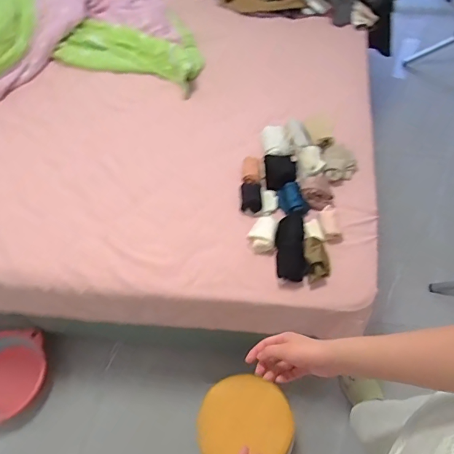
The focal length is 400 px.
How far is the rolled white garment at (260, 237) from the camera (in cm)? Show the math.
Endpoints: (262, 216), (262, 254)
True span ~ 8.9 cm
Span in pixels = 254 - 216 = 38 px
Depth = focal length * true span / span in pixels = 400 * 8.9 / 38 = 93.7 cm
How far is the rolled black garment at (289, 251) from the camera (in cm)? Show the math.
Endpoints: (291, 212), (294, 282)
True span ~ 16.0 cm
Span in pixels = sqrt((294 - 291)**2 + (282 - 212)**2) = 70 px
Depth = focal length * true span / span in pixels = 400 * 16.0 / 70 = 91.4 cm
